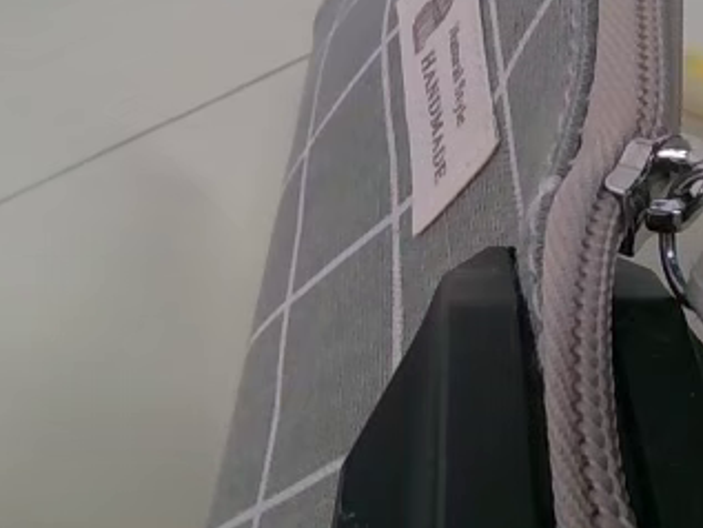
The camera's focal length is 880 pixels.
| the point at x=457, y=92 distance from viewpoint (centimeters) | 13.7 |
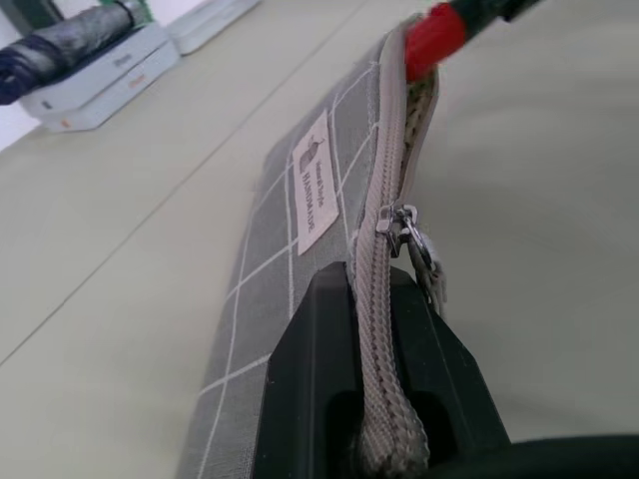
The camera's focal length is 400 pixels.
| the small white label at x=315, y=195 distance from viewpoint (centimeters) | 14.4 |
